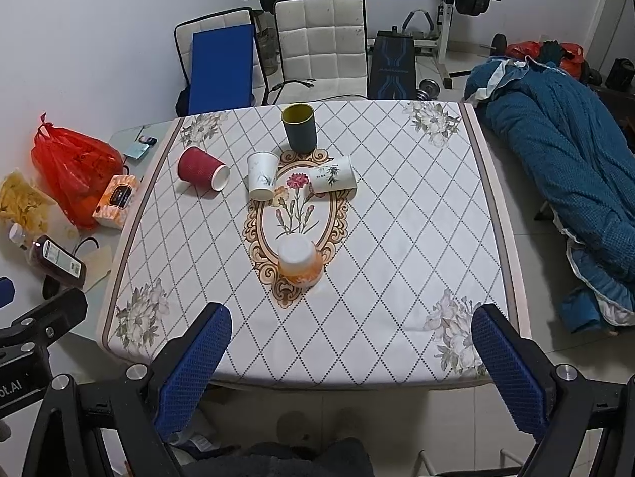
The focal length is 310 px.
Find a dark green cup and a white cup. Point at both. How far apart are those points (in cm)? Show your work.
Dark green cup: pixel (297, 116), depth: about 67.1 cm
White cup: pixel (261, 164), depth: about 62.8 cm
Gap across the image: about 13.5 cm
Depth gap = 67.1 - 62.8 = 4.3 cm
Total distance = sqrt(gap across the image^2 + depth gap^2) = sqrt(13.5^2 + 4.3^2) = 14.2 cm
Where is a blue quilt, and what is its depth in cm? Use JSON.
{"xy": [560, 141], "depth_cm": 118.8}
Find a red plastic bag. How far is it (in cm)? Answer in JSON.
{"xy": [85, 159], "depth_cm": 59.0}
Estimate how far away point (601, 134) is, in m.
1.168
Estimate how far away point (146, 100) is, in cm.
103.1
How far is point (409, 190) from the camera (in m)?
0.654
